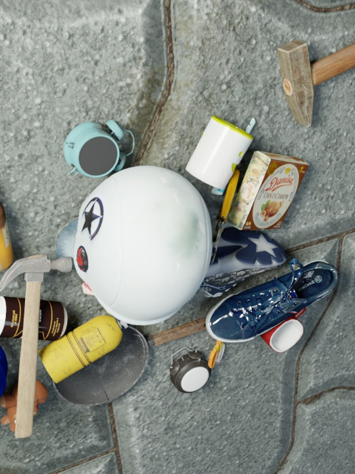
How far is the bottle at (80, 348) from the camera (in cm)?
111.4
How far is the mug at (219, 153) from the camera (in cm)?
107.3
